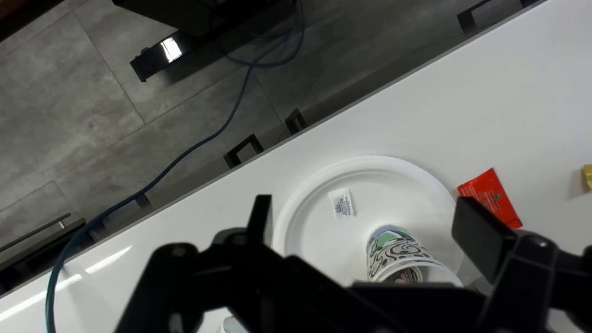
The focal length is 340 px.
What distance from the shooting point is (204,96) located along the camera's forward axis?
129.1 cm

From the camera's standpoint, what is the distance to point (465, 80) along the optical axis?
38.2 cm

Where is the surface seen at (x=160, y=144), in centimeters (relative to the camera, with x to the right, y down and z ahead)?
(-54.7, -9.4, 134.3)

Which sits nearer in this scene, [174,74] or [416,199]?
[416,199]

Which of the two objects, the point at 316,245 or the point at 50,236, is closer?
the point at 316,245

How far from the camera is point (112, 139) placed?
1.346 m

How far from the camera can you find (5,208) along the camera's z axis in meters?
1.455

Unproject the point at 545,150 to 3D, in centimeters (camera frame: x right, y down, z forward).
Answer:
(28.8, -2.1, 39.7)

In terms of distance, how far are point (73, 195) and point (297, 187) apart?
137.7 centimetres

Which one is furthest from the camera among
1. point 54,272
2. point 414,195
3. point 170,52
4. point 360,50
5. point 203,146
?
point 203,146

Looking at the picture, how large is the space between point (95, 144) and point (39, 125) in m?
0.232

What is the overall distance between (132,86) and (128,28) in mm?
205

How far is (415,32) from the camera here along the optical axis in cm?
121.4

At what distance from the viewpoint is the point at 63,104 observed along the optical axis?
4.331ft

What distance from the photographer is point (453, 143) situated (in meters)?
0.399

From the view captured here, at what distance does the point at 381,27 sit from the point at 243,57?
20.07 inches

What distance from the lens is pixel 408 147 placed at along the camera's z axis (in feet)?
1.319

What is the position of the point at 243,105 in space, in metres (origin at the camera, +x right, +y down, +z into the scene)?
(-0.213, -0.239, 1.295)

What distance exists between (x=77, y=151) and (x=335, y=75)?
1.071m

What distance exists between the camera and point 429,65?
1.248 feet

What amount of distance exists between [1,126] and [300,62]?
1.221m

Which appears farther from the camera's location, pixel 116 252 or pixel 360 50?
pixel 360 50

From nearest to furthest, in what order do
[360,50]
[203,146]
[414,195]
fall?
[414,195] → [360,50] → [203,146]
